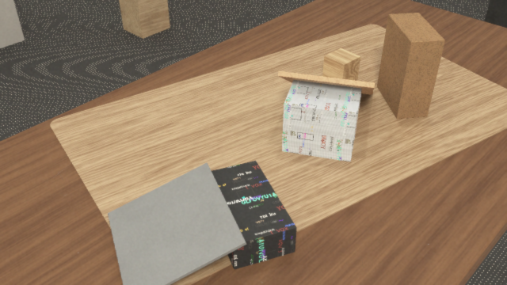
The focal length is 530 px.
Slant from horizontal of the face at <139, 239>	19 deg
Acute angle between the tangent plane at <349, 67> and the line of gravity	1 deg
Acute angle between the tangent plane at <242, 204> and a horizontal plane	0 deg
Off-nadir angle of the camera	54 deg
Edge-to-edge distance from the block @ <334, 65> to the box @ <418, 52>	3 cm
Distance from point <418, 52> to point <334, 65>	14 cm
